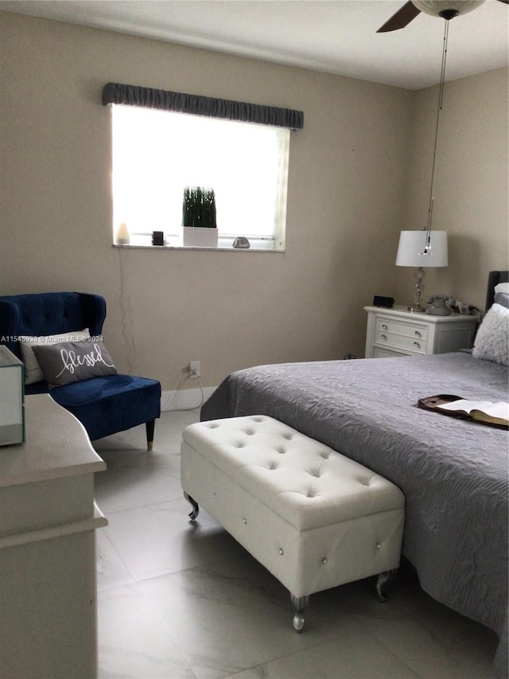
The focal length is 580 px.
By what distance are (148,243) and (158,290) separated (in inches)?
12.9

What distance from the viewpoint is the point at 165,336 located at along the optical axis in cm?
396

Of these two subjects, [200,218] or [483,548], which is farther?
[200,218]

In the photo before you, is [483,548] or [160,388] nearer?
[483,548]

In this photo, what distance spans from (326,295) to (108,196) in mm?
1831

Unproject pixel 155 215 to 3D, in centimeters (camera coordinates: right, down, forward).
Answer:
(-66, -83, 390)

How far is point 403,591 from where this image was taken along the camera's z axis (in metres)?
2.06

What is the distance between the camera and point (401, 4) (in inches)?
118

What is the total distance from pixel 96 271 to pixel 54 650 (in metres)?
2.98

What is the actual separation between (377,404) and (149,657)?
1196 millimetres

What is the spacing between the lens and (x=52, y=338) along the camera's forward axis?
10.3ft

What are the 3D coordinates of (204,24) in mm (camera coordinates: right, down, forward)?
(-285, -1807, 3332)

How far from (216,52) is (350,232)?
164 cm

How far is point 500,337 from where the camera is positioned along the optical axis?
3.13m

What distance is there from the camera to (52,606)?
91 cm

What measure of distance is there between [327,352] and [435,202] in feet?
4.71

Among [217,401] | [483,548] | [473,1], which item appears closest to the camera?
[483,548]

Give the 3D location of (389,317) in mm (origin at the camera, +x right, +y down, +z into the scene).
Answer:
(994, -164, 4281)

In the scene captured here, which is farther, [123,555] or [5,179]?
[5,179]

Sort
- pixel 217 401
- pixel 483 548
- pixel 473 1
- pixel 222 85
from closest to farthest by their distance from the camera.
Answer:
1. pixel 483 548
2. pixel 473 1
3. pixel 217 401
4. pixel 222 85

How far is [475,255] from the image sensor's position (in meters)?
4.20

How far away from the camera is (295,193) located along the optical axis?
4.28 metres

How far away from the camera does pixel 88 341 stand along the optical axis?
3.28 m
